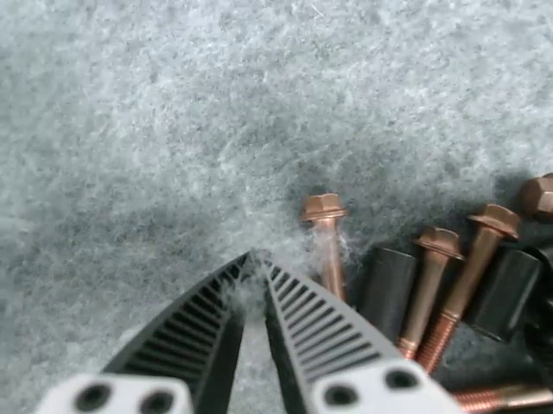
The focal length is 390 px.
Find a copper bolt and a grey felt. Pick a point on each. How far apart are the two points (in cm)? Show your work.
Copper bolt: pixel (326, 246), depth: about 15.8 cm
Grey felt: pixel (130, 111), depth: about 16.9 cm
Offset in the image plane: about 10.1 cm
Depth offset = 16.9 - 15.8 = 1.1 cm
Total distance = sqrt(offset in the image plane^2 + depth offset^2) = sqrt(10.1^2 + 1.1^2) = 10.2 cm
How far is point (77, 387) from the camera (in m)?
0.07
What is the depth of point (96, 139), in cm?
16.8
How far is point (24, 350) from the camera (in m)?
0.16
